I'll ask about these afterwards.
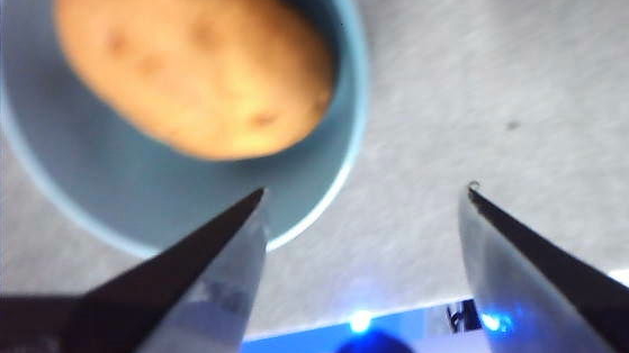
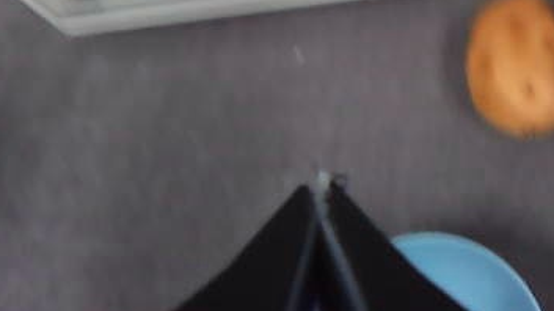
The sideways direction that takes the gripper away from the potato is left.
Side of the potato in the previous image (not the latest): left.
